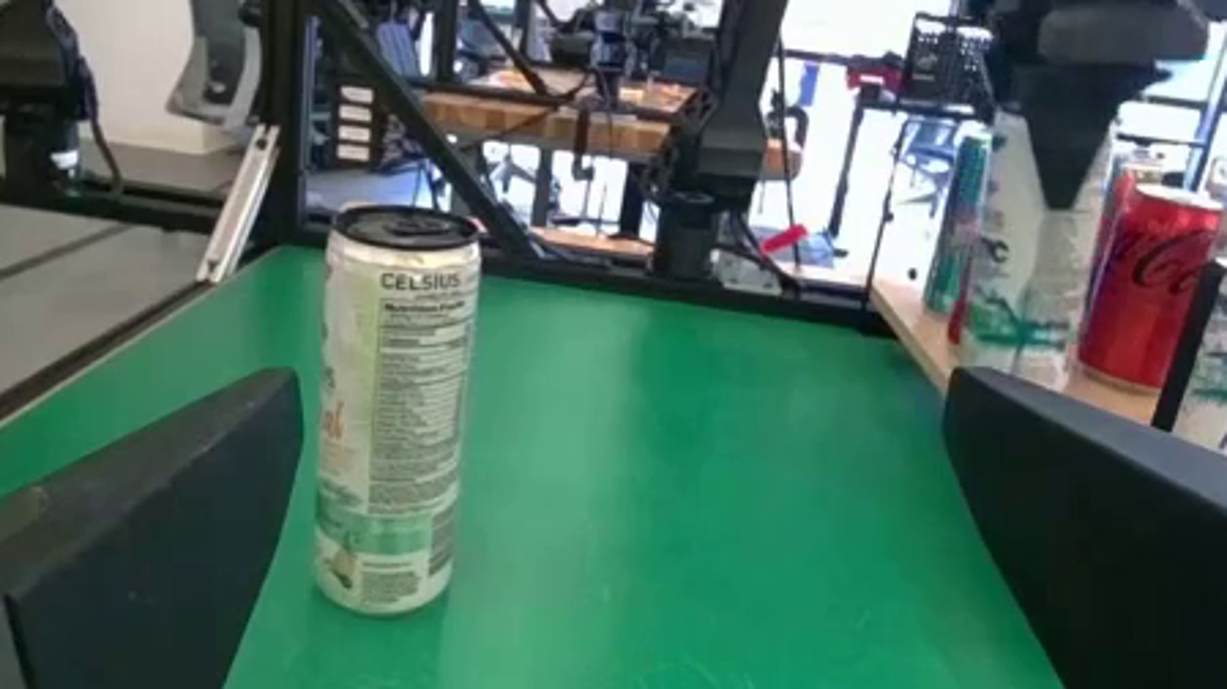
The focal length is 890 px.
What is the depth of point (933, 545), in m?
0.473
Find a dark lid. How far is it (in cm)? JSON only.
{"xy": [405, 228], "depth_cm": 33.4}
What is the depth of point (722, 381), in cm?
65.9
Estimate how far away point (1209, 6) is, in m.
0.396
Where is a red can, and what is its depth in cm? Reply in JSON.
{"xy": [1170, 222], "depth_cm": 53.2}
